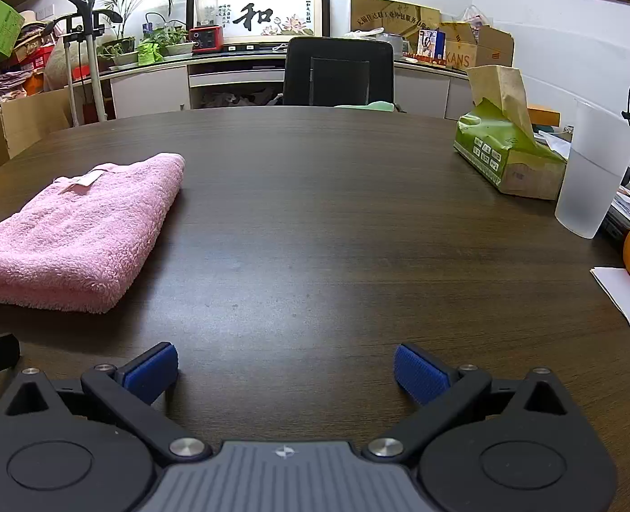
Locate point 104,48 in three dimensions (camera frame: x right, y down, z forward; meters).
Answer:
(-1.071, -1.119, 1.259)

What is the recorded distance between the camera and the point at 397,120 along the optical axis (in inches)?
21.43

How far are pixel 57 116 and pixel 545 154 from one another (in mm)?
1987

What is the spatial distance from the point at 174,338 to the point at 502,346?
0.592ft

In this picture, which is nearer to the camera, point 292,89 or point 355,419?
point 355,419

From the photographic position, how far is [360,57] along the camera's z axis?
1204 mm

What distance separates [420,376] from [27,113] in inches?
72.32

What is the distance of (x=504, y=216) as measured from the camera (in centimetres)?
29.1

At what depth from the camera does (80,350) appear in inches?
5.64

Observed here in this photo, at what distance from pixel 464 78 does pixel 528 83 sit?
1.234ft

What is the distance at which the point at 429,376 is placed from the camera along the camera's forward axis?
0.104 metres

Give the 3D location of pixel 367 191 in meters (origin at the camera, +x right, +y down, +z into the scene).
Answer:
(0.048, -0.059, 0.303)

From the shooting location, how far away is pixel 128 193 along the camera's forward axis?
0.222m

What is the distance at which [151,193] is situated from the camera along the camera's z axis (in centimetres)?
22.2

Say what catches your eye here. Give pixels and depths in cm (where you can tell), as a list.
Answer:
- towel (73,233): 19.1 cm
- black office chair (339,77): 125.1 cm
- green tissue box (506,156): 30.9 cm
- frosted plastic cup (592,174)

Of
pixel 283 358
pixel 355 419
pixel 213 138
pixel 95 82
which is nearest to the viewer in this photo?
pixel 355 419

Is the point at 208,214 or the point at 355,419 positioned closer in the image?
the point at 355,419

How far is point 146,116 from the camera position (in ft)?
1.833
